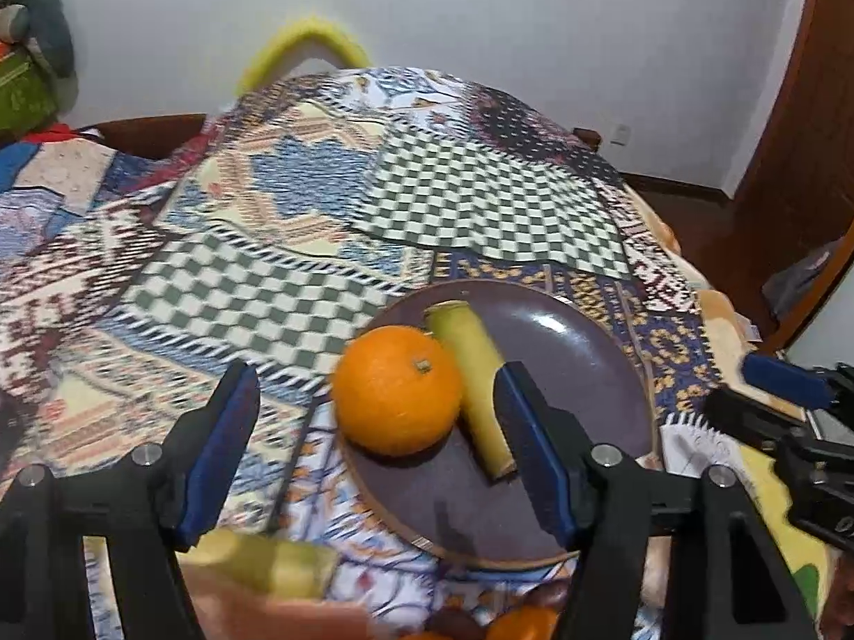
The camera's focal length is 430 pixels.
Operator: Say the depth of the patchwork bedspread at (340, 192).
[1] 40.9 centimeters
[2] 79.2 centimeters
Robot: [1] 40.9 centimeters
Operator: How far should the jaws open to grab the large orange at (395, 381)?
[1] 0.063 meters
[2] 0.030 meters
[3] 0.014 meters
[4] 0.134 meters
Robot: [1] 0.063 meters
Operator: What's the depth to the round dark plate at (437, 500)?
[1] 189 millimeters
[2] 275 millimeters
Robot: [1] 189 millimeters
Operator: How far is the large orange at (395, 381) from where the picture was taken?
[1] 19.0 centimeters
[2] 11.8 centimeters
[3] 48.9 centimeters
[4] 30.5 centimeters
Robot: [1] 19.0 centimeters
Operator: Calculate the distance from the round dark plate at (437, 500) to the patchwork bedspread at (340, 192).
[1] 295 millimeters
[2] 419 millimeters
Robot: [1] 295 millimeters
